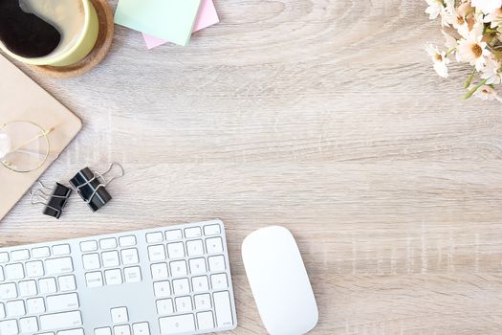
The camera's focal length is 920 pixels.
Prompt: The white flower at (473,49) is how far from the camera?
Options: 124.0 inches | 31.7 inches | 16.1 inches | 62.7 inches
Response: 31.7 inches

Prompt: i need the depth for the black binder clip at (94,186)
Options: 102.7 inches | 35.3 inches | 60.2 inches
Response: 35.3 inches

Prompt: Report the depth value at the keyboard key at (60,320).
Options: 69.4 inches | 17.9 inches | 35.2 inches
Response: 35.2 inches

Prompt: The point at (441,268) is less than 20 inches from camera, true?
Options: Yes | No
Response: No

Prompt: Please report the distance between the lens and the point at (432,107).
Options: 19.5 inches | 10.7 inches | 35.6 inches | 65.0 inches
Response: 35.6 inches

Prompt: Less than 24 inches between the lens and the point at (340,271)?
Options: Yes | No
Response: No

